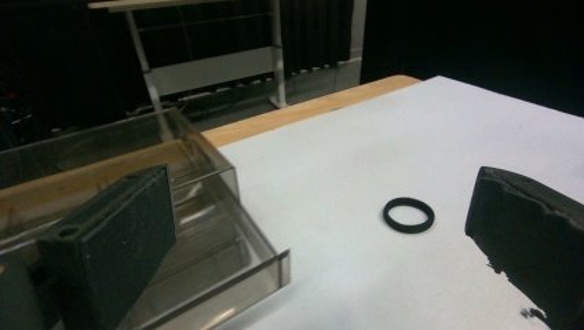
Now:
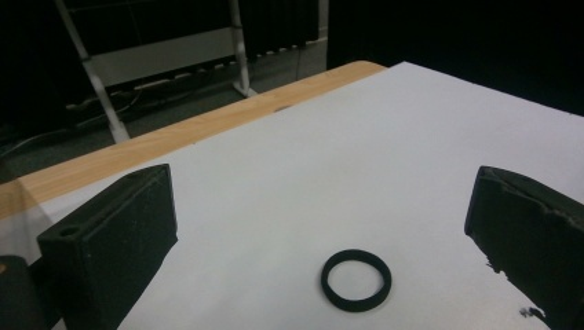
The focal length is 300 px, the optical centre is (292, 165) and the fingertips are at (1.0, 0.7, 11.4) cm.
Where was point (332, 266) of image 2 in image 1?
[390, 206]
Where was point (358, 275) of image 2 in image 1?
[409, 212]
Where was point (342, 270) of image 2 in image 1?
[397, 209]
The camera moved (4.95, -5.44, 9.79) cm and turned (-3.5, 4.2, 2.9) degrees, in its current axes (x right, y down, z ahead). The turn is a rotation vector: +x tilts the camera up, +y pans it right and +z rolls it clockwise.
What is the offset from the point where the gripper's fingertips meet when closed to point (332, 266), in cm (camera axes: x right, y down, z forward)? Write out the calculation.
Same point in image 1: (390, 206)
Lens distortion: small
Without the rotation = (390, 206) rotated by (3.5, -4.2, -2.9) degrees = (367, 182)
Disparity in y = 182 − 266 = -84 px
Pixels from centre = 182 − 165 = 17 px
Depth = (focal length × move down − pixels from centre × move ahead) ÷ disparity = (300 × (-5.44) − 17 × 9.79) ÷ (-84) = (-1632 − 166.43) ÷ (-84) = -1798.43 ÷ (-84) = 21.4 cm
Right of the camera = (x − centre x) × depth ÷ focal length = (332 − 292) × 21.4 ÷ 300 = 2.9 cm
Down from the camera = (y − centre y) × depth ÷ focal length = (266 − 165) × 21.4 ÷ 300 = 7.2 cm
Offset = (right, down, depth) − fingertips = (2.9, 7.2, 21.4) − (1.0, 0.7, 11.4) = (1.9, 6.5, 10.0) cm
Is that point where the fingertips would close? no
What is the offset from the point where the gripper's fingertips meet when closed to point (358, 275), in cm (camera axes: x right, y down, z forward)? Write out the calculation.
Same point in image 1: (409, 212)
Lens distortion: small
Without the rotation = (409, 212) rotated by (3.5, -4.2, -2.9) degrees = (385, 187)
Disparity in y = 187 − 275 = -88 px
Pixels from centre = 187 − 165 = 22 px
Depth = (focal length × move down − pixels from centre × move ahead) ÷ disparity = (300 × (-5.44) − 22 × 9.79) ÷ (-88) = (-1632 − 215.38) ÷ (-88) = -1847.38 ÷ (-88) = 21.0 cm
Right of the camera = (x − centre x) × depth ÷ focal length = (358 − 292) × 21.0 ÷ 300 = 4.6 cm
Down from the camera = (y − centre y) × depth ÷ focal length = (275 − 165) × 21.0 ÷ 300 = 7.7 cm
Offset = (right, down, depth) − fingertips = (4.6, 7.7, 21.0) − (1.0, 0.7, 11.4) = (3.6, 7.0, 9.6) cm
Is that point where the fingertips would close? no
